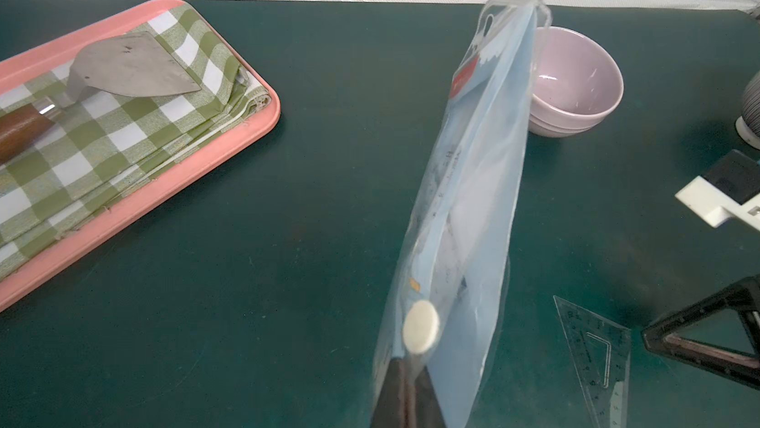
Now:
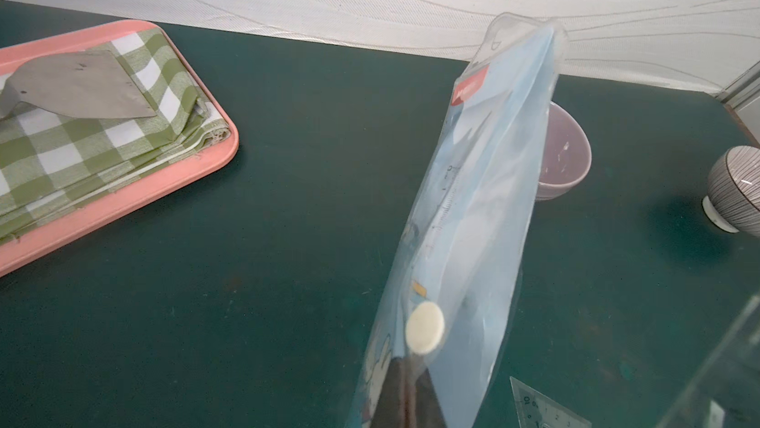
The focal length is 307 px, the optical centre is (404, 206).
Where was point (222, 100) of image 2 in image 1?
[258, 68]
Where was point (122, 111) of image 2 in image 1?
[172, 88]
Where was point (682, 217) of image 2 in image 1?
[714, 140]
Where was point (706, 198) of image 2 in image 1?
[740, 119]
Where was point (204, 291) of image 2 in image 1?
[273, 241]
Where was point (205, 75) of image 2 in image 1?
[238, 45]
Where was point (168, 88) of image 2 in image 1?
[209, 61]
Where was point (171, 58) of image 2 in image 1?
[206, 31]
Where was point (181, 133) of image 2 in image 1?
[227, 103]
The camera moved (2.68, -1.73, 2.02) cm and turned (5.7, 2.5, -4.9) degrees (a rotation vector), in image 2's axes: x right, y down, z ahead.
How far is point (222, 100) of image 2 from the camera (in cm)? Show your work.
In image 1: (258, 68)
Lens distortion: small, but non-square pixels can throw off triangulation
Depth by eye ≈ 32.5 cm
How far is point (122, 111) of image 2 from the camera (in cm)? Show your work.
In image 1: (172, 88)
Lens distortion: small
With the camera's turn undone = (172, 88) rotated by (-5.7, -2.5, 4.9) degrees = (169, 99)
Parallax in x = 169 - 122 = 47 px
Pixels from centre = 169 - 404 = -235 px
Depth = (focal length × move right - pixels from centre × move ahead) / parallax = (307 × 2.68 - (-235) × 2.02) / 47 = (822.76 - (-474.7)) / 47 = 1297.46 / 47 = 27.6 cm
